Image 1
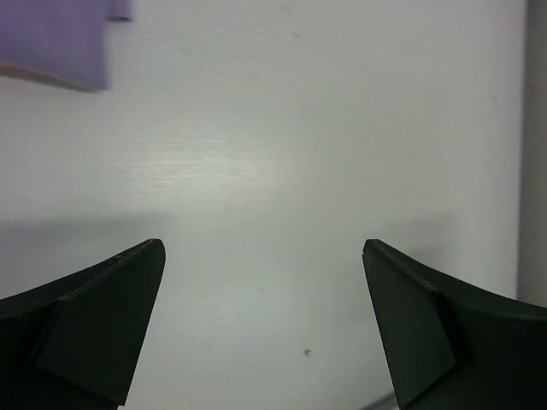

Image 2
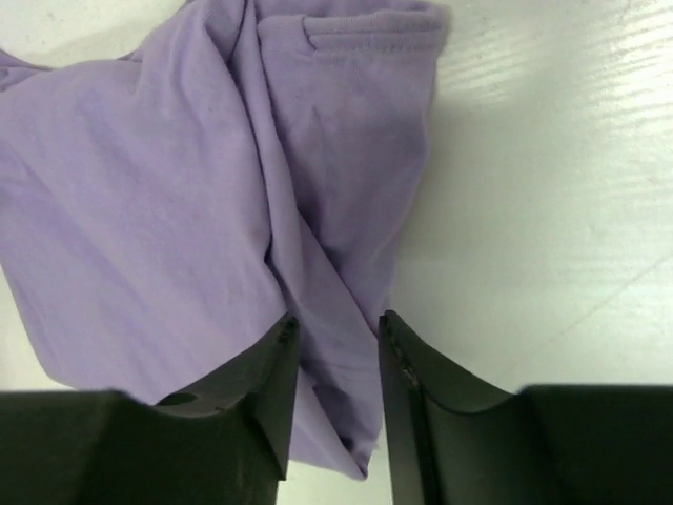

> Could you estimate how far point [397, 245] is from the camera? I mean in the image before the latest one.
479mm
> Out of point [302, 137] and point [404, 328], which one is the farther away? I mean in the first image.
Point [302, 137]
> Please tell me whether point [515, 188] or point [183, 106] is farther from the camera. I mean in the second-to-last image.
Point [515, 188]
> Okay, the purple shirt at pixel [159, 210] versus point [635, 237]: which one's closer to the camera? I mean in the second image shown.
Point [635, 237]
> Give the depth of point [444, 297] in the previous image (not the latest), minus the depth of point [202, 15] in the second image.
-55mm
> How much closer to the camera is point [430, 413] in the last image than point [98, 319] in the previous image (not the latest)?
33mm
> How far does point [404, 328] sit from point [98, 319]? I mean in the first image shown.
92mm
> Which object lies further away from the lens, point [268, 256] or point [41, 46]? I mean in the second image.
Point [41, 46]
